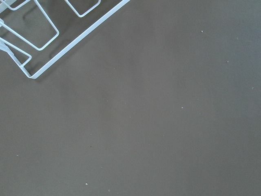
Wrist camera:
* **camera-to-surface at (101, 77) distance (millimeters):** 320
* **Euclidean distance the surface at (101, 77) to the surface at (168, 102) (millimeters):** 119
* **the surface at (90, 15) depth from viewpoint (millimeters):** 323
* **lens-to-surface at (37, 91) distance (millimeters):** 321
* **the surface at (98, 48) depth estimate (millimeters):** 322
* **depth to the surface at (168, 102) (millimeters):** 316
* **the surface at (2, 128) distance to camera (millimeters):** 320
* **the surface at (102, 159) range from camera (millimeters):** 315
